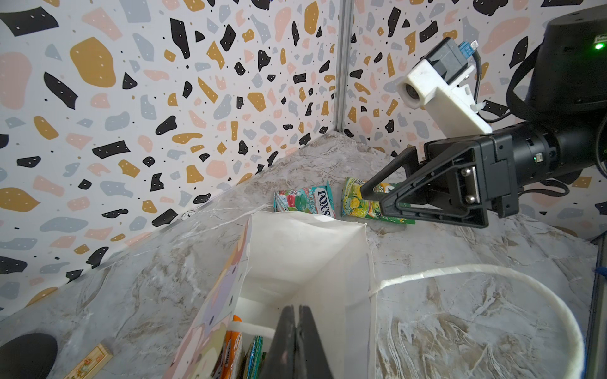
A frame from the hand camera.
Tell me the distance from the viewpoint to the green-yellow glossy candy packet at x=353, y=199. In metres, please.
about 0.51 m
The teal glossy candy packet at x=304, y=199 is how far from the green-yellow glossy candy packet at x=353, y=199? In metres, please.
about 0.12 m
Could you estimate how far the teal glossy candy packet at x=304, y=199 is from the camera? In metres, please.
about 0.52 m
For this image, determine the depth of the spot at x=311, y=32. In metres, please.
about 0.59 m
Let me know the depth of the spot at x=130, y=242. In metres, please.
about 0.52 m
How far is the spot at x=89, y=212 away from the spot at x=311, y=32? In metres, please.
about 0.67 m
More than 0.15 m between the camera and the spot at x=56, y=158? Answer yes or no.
yes
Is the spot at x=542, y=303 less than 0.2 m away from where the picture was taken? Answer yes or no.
no
